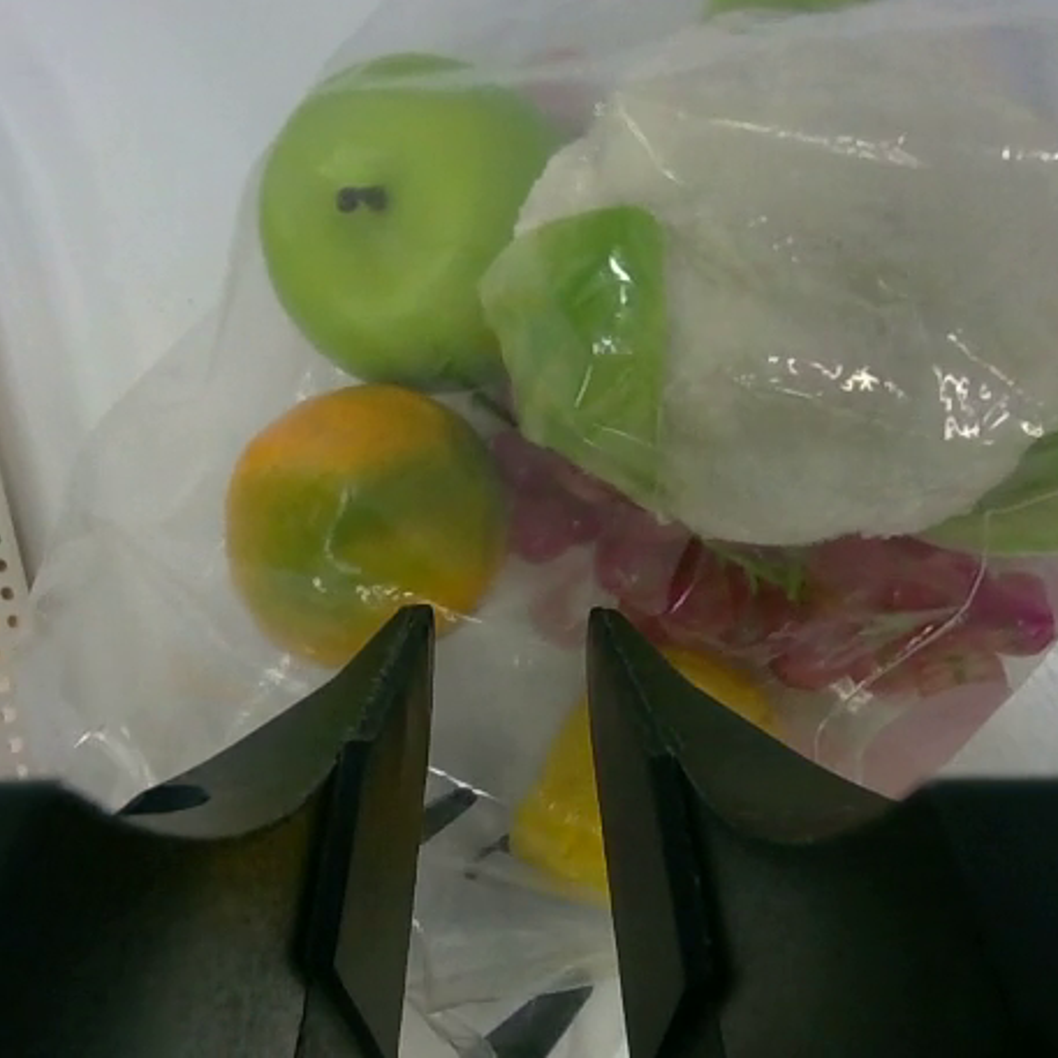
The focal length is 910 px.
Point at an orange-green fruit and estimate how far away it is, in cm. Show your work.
Location: (362, 501)
Opposite edges: (230, 562), (497, 475)
Apparent size = √((497 − 230)² + (562 − 475)²) = 281 px
Actual size ≈ 6.3 cm
Depth = focal length × actual size / apparent size = 910 × 6.3 / 281 = 20.4 cm
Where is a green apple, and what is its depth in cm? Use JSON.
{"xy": [399, 177], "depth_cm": 19.2}
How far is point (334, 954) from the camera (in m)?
0.070
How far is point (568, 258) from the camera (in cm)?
14.4
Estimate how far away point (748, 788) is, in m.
0.077
